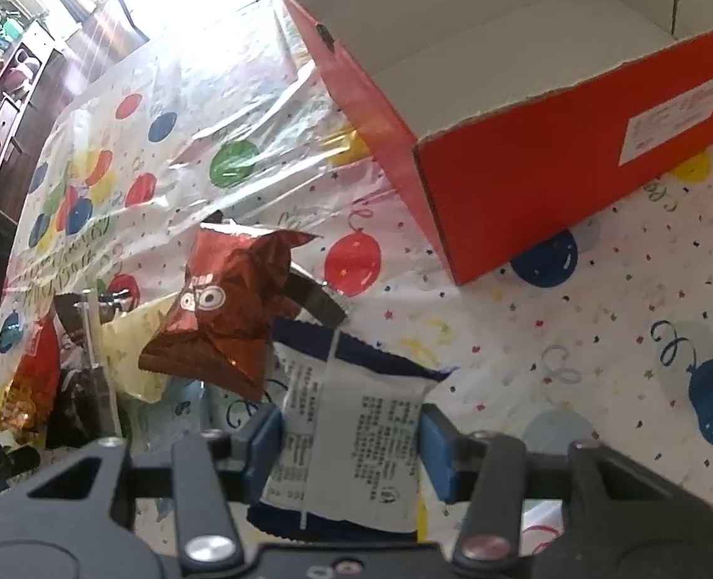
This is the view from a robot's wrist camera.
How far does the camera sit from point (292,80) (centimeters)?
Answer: 39.1 centimeters
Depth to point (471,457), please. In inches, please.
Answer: 3.8 inches
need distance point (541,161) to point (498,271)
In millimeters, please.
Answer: 78 millimeters
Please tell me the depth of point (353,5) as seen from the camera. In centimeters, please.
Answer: 30.1 centimeters
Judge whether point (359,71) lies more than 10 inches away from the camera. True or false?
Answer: False
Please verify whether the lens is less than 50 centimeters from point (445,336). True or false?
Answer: True
